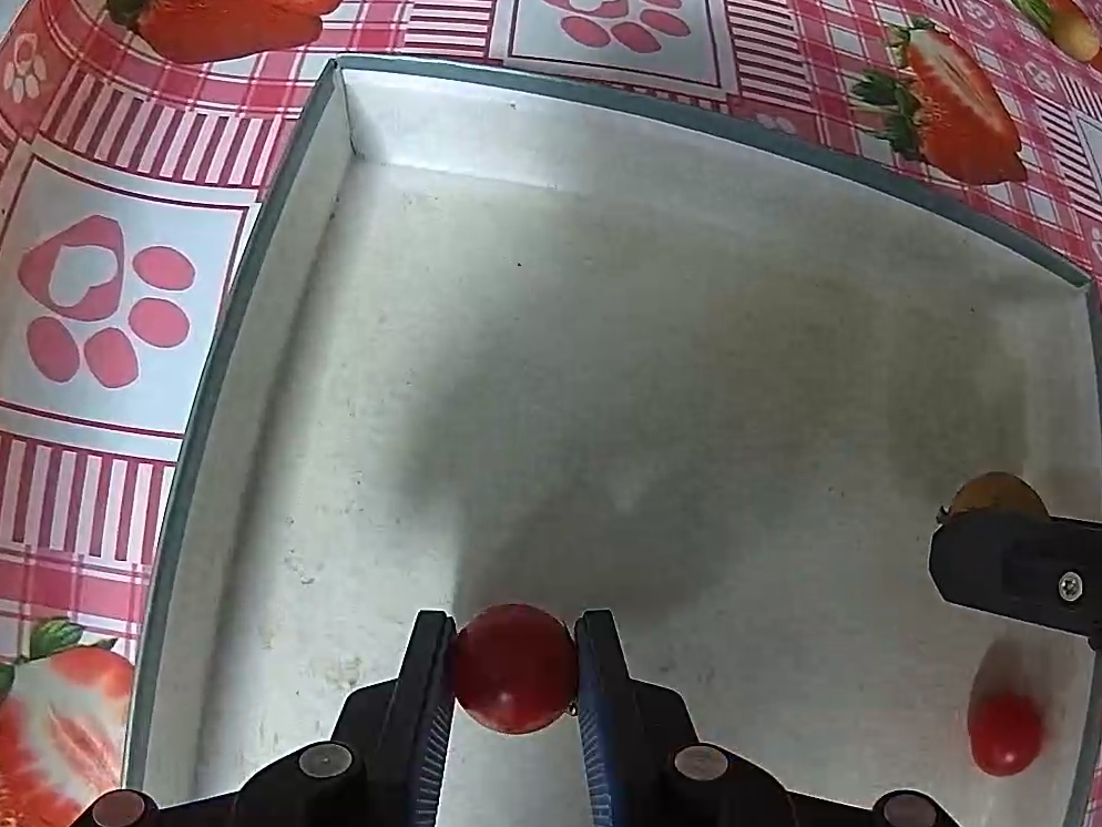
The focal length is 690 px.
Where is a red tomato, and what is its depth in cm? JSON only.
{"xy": [511, 656], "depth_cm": 11.0}
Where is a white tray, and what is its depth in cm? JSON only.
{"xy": [561, 346], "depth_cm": 15.3}
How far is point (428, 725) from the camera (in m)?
0.09
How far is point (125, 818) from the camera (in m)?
0.06
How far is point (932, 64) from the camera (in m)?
0.19
